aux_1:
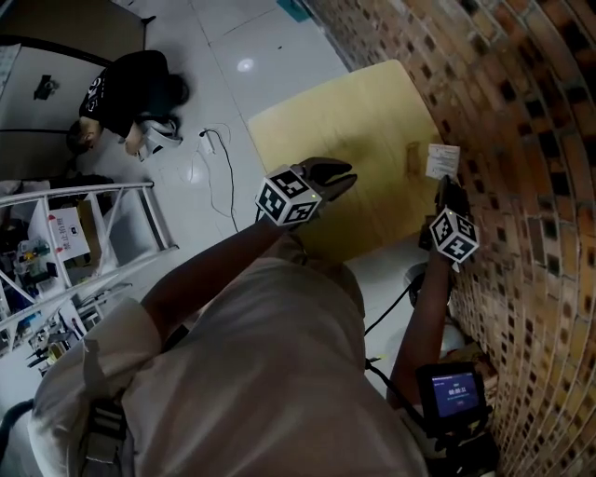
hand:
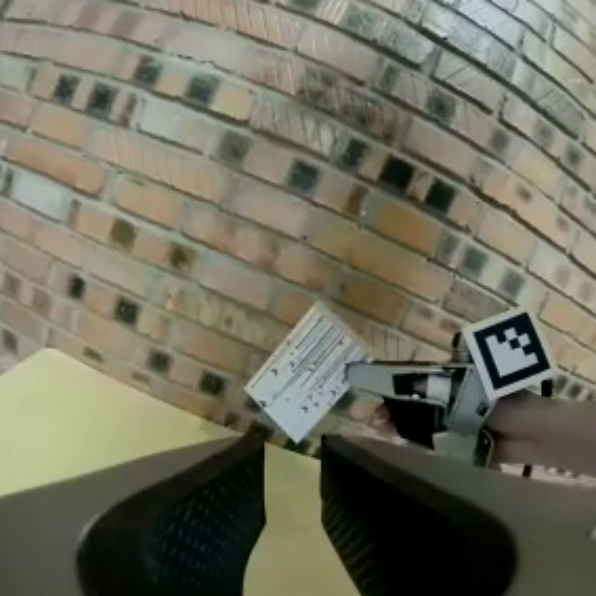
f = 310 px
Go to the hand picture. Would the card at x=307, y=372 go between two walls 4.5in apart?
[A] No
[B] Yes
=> [B]
